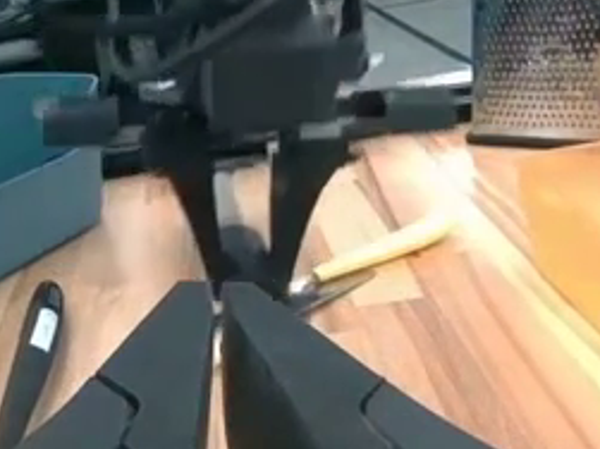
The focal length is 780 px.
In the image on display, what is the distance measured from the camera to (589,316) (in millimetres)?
451

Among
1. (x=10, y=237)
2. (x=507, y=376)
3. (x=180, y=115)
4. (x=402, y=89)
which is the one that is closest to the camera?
(x=180, y=115)

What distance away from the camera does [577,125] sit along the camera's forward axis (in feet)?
2.228

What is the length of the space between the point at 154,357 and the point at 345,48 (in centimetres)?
22.6

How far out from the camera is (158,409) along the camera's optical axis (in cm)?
6.8

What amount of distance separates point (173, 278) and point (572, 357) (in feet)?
0.838

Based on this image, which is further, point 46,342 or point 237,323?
point 46,342

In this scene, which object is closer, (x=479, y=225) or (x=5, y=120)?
(x=479, y=225)

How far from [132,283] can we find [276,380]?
0.481 metres

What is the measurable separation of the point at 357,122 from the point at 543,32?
14.44 inches

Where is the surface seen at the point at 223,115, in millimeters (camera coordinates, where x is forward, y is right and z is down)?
(295, -30, -42)

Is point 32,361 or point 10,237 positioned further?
point 10,237

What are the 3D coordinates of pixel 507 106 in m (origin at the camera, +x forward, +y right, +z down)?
(0.703, 0.173, -0.103)

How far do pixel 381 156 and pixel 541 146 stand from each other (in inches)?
5.17

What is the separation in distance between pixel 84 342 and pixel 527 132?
425mm

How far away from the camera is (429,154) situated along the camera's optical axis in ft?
2.361

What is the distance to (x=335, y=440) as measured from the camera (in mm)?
66

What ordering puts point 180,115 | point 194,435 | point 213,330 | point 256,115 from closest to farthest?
point 194,435, point 213,330, point 256,115, point 180,115

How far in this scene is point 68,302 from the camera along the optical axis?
52.4 centimetres

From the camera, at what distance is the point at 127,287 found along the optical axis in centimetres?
53.5

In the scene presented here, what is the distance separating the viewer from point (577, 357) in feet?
1.388

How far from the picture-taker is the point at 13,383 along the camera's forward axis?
0.401m

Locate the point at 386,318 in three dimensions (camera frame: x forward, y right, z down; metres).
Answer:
(0.472, 0.047, 0.054)
